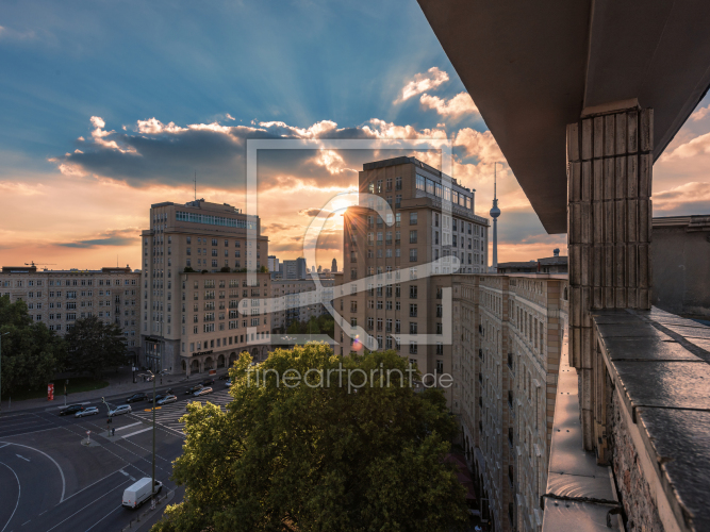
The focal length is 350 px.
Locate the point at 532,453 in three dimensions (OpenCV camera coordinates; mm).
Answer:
(6516, 6912, 13112)

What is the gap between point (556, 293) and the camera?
11.0 m

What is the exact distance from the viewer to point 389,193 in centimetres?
4174

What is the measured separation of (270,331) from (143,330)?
77.3 feet

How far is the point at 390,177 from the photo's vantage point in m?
41.8

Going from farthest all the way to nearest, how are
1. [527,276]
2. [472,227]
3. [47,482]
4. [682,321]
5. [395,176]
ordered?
[472,227], [395,176], [47,482], [527,276], [682,321]

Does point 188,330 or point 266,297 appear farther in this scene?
point 266,297

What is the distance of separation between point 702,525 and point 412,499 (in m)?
16.6

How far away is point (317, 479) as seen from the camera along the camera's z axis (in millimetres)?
16153

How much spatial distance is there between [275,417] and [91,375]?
57045 millimetres

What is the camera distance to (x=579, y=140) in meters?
5.92

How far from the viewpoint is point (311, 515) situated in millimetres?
14806

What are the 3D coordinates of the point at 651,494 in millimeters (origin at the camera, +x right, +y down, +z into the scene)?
(1290, 994, 1561)

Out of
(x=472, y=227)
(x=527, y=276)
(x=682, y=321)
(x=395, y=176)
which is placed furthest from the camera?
(x=472, y=227)

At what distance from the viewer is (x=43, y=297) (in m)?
60.7

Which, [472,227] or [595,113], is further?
[472,227]

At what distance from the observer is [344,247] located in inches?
1719

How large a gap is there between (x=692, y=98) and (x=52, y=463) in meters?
42.9

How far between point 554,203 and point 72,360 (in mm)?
66626

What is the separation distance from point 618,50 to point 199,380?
6137 cm

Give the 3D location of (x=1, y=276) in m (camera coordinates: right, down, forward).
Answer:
(-58.93, 1.73, 57.90)

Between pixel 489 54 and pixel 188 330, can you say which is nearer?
pixel 489 54

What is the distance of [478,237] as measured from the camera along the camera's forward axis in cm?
5167
